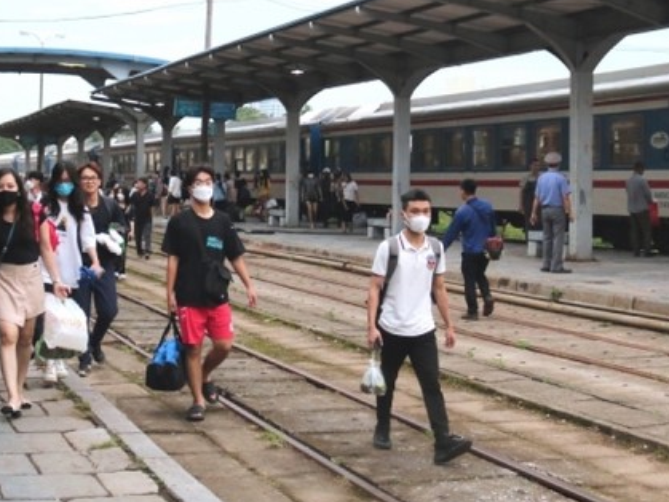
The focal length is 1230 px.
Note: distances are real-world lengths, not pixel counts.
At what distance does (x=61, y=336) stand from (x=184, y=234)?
1464 millimetres

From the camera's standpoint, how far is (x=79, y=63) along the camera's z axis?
50.3 m

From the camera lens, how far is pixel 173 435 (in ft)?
27.8

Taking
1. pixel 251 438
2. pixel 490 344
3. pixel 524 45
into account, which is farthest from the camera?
pixel 524 45

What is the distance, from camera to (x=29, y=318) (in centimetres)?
866

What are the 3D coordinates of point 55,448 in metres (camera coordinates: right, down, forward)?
(-1.71, 1.20, 7.54)

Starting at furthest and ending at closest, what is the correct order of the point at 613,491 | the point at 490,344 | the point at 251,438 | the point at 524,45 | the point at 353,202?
the point at 353,202 > the point at 524,45 > the point at 490,344 > the point at 251,438 > the point at 613,491

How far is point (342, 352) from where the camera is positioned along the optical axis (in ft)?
41.5

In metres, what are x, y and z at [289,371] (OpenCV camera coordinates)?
(-0.41, 1.10, 11.20)

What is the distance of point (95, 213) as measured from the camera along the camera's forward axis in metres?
11.0

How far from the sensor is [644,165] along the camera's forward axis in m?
23.5

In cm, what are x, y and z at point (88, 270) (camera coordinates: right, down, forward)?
(-210, 17, 1055)

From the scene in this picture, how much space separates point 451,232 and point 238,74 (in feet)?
65.7

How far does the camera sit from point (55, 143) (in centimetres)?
7619

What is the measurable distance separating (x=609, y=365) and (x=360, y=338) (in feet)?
10.1

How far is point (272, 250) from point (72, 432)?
2050 cm

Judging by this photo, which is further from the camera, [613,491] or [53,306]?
[53,306]

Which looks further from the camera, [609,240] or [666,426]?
[609,240]

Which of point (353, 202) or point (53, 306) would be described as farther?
point (353, 202)

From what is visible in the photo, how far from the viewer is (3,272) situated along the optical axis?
8.59 m

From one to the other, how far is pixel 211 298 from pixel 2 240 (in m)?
1.51

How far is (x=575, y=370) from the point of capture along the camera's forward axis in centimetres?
1137

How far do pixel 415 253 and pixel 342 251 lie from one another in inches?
702
